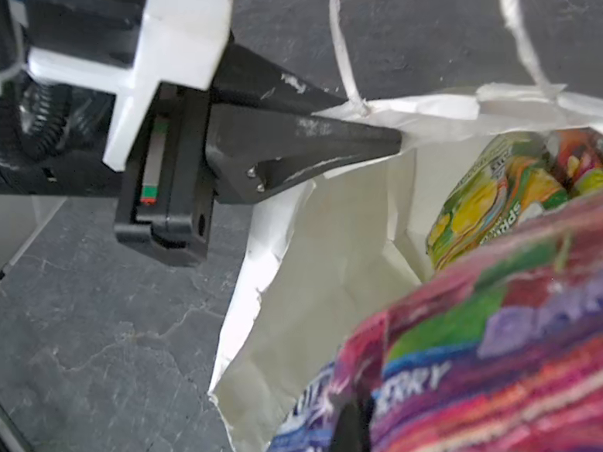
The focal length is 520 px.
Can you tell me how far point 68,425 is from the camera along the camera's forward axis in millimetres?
557

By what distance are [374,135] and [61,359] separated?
1.619 ft

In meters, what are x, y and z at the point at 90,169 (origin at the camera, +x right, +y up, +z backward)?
(-0.082, 0.024, -0.220)

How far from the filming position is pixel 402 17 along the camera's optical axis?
588mm

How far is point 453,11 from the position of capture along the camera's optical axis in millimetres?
557

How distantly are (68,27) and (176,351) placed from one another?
437 mm

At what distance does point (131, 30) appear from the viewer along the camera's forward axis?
0.414 feet

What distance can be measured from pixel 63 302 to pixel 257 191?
0.47 meters

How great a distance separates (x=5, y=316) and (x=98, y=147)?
1.719 feet

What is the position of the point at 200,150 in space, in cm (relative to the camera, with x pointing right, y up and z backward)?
(-3.6, 2.7, -19.5)

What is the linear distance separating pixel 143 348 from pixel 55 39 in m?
0.45

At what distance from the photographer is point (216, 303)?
1.763 ft

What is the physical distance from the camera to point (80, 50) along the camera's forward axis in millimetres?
136

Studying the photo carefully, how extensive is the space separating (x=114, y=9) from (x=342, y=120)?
0.10 meters

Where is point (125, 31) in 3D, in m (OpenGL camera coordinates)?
(-0.042, 0.045, -0.127)

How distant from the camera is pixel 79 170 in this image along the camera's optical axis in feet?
0.72

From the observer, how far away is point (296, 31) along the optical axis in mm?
663

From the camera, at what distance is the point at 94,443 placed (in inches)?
21.02
